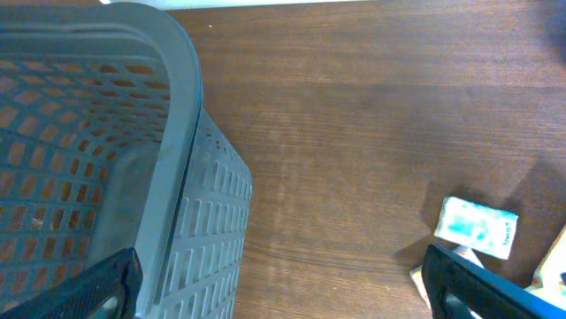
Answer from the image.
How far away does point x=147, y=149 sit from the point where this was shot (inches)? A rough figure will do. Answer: 18
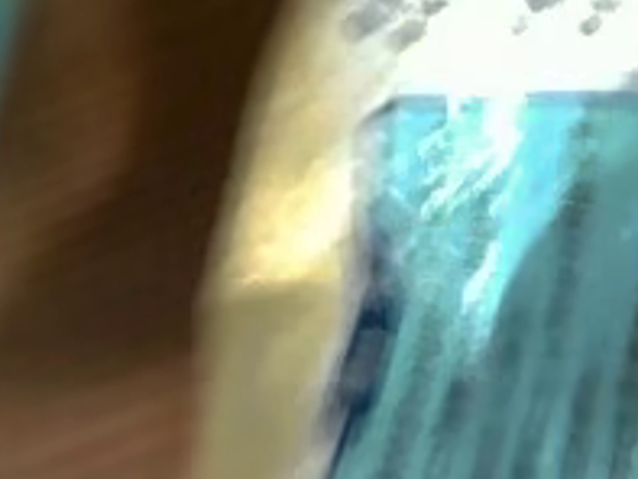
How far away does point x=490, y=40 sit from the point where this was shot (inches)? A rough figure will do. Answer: 4
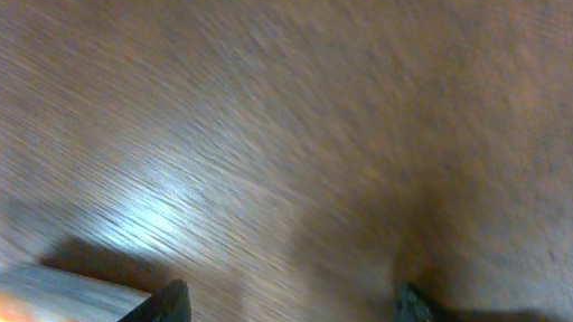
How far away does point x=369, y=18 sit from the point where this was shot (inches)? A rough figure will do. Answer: 4
